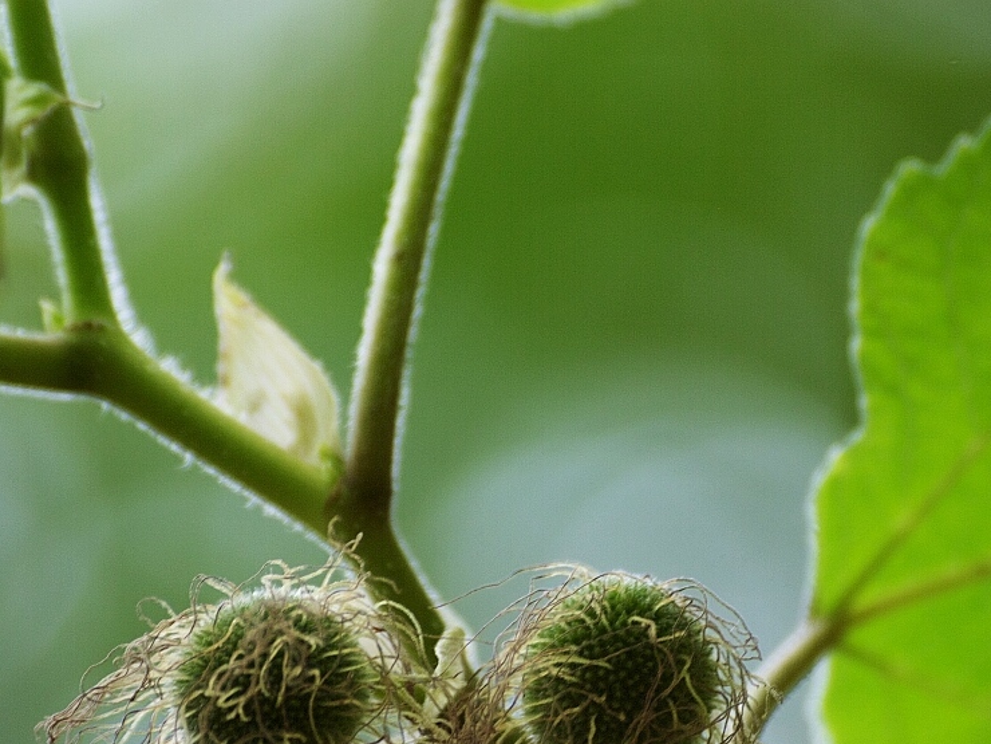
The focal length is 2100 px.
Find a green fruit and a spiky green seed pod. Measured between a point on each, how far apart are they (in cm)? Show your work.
Green fruit: pixel (275, 688), depth: about 12.6 cm
Spiky green seed pod: pixel (240, 727), depth: about 12.7 cm
Difference across the image: about 0.3 cm
Depth difference = 12.7 - 12.6 = 0.1 cm
Distance = sqrt(difference across the image^2 + depth difference^2) = sqrt(0.3^2 + 0.1^2) = 0.3 cm
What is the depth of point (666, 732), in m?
0.127
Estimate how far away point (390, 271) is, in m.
0.127
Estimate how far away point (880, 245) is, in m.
0.151
